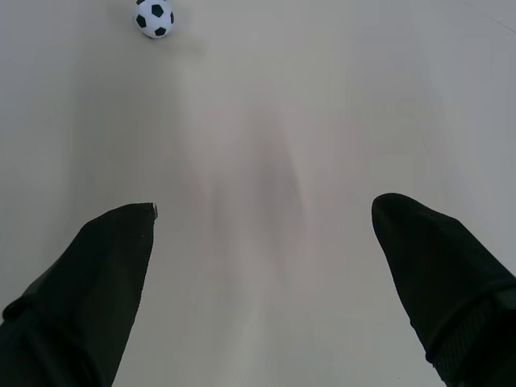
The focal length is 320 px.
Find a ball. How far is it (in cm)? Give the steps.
Position in the image: (153, 18)
Edges: (134, 19), (173, 19)
Size in pixels = 173 - 134 = 39 px
Physical size ≈ 2.1 cm
Depth = focal length * physical size / size in pixels = 320 * 2.1 / 39 = 17.2 cm
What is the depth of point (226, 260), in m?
0.15
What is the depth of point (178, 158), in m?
0.17
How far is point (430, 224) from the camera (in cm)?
7.3
